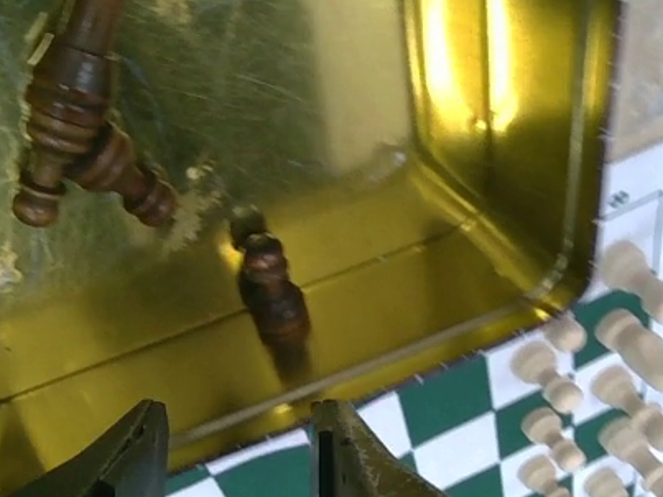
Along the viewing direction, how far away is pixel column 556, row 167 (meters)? 0.18
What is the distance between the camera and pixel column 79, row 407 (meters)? 0.18
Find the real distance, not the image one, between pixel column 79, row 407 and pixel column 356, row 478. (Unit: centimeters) 10
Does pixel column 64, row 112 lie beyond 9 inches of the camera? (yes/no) no
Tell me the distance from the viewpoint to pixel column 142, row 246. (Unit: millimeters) 185
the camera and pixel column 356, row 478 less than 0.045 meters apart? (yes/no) no
